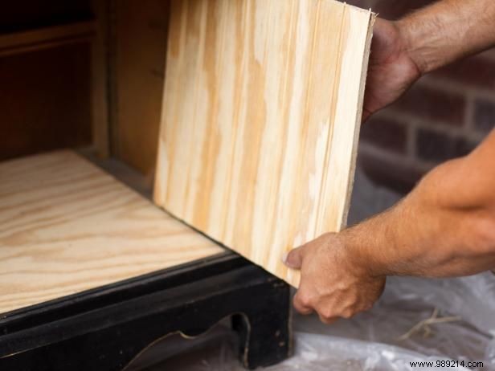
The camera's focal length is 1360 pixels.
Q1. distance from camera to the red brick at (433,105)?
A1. 3.84 m

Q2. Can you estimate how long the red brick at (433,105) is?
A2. 0.18 m

